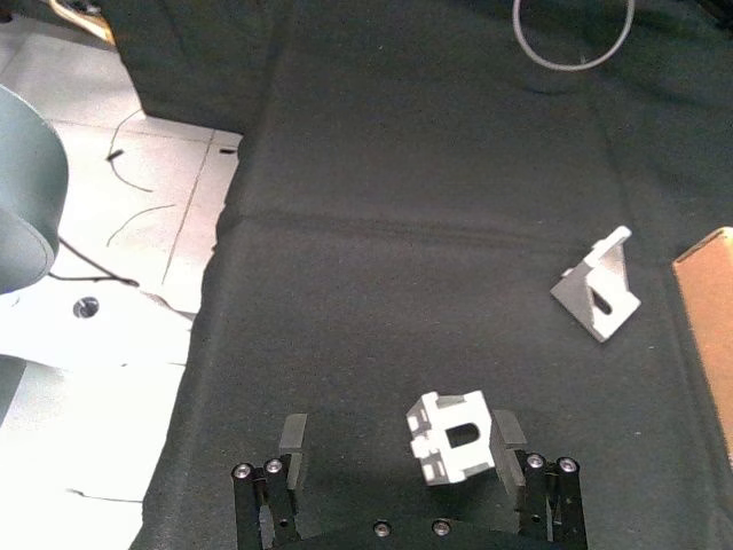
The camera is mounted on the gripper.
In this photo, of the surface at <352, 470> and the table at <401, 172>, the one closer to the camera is the surface at <352, 470>.
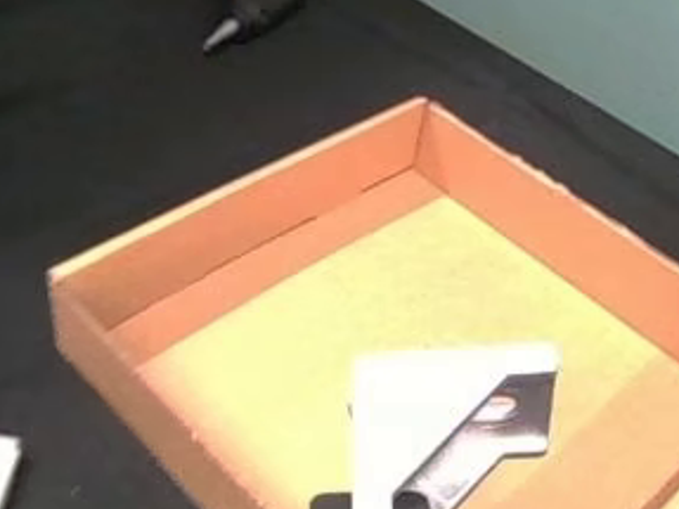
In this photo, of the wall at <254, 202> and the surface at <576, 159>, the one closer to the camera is the wall at <254, 202>.
